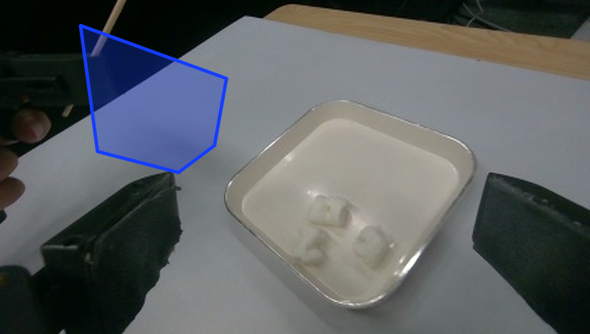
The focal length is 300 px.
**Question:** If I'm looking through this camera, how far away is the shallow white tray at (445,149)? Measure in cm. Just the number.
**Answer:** 23.0

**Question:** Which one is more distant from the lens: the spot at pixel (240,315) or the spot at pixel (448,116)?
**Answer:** spot at pixel (448,116)

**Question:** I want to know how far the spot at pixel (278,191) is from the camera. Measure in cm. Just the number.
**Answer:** 25.5

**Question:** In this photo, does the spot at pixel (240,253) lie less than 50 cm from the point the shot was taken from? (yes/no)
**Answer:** yes

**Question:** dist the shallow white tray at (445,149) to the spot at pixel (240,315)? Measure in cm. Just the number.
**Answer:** 19.0

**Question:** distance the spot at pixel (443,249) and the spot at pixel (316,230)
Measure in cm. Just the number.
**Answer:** 8.3

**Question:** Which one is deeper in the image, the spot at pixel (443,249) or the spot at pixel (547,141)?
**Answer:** spot at pixel (547,141)

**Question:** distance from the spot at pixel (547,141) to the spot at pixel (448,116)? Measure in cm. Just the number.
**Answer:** 7.2

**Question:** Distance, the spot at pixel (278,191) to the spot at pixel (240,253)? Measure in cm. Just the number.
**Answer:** 6.0

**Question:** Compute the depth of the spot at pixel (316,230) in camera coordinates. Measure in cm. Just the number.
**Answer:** 21.8

